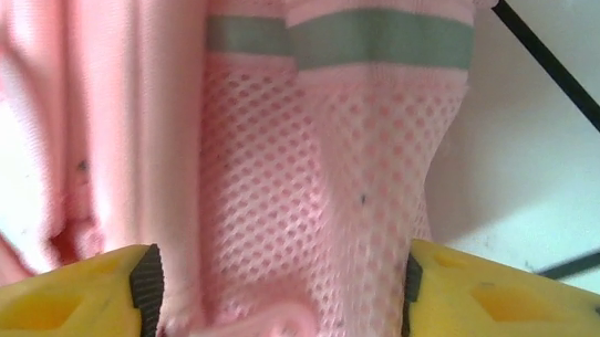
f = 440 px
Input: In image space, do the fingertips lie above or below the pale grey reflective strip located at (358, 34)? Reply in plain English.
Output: The fingertips appear below the pale grey reflective strip located at (358, 34) in the picture.
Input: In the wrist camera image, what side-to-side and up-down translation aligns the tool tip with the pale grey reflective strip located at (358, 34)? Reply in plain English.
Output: 1.6cm to the right and 4.7cm up to line up with the pale grey reflective strip located at (358, 34).
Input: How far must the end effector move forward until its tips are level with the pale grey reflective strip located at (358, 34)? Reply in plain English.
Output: About 1.4cm, forward only.
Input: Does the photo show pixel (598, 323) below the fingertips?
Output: Yes.
